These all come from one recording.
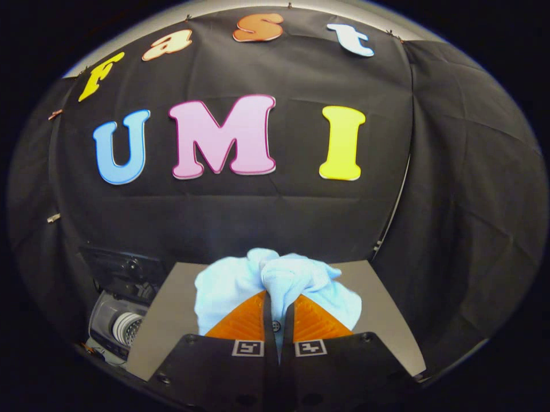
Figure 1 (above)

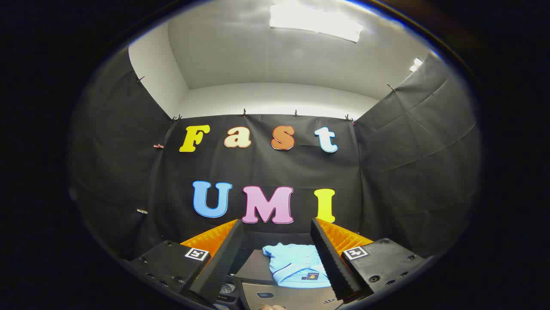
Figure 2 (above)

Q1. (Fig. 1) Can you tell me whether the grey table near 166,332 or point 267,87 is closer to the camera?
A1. The grey table near 166,332.

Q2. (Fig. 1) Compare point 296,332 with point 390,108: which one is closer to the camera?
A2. Point 296,332.

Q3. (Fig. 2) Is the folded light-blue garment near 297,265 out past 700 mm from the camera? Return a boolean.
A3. False

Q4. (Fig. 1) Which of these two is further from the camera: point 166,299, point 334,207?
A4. Point 334,207 is further away.

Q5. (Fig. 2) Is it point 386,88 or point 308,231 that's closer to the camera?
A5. Point 308,231 is in front.

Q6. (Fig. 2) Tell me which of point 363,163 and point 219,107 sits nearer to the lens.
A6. Point 363,163 is the nearer one.

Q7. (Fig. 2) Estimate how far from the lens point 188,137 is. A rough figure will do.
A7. Somewhere near 1165 mm.

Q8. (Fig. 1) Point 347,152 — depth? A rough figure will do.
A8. Its depth is about 579 mm.

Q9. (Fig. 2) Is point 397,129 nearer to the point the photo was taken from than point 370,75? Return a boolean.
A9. True

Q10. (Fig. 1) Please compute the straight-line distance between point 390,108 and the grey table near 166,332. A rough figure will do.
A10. 954 mm or so.

